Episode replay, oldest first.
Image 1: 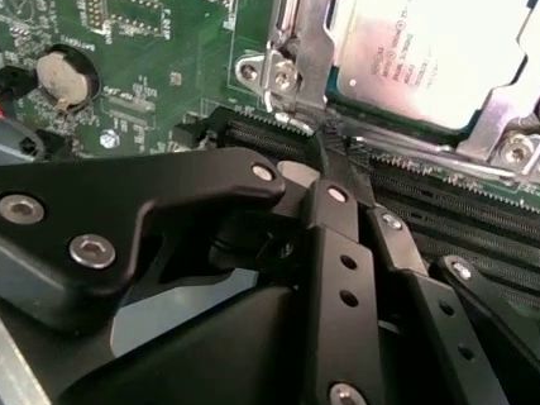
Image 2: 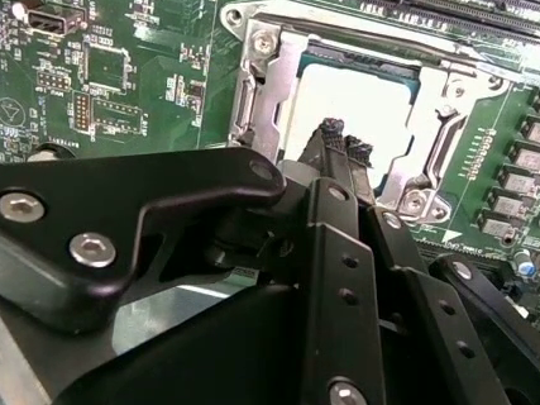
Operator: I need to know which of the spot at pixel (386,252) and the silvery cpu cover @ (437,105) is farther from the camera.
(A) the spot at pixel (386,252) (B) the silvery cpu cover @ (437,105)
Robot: (B)
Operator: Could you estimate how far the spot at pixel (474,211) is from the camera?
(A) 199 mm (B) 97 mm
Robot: (A)
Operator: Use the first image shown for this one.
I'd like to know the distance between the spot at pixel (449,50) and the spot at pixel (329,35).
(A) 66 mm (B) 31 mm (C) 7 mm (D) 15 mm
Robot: (B)
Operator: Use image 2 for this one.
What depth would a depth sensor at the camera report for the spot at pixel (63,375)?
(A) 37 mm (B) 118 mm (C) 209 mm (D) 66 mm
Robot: (D)
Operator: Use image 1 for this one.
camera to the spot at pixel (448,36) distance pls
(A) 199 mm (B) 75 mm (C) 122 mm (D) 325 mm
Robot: (C)
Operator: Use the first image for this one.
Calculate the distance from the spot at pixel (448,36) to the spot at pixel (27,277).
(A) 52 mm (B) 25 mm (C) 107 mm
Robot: (C)
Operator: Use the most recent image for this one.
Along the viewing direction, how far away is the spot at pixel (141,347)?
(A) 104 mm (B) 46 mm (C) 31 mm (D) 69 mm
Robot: (D)
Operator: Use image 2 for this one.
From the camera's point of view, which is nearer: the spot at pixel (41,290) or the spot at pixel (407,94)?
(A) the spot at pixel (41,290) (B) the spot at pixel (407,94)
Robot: (A)
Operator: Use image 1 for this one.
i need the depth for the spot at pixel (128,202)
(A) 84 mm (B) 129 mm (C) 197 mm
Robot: (A)
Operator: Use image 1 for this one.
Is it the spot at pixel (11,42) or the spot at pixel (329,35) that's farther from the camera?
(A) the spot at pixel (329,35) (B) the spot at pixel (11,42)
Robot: (B)
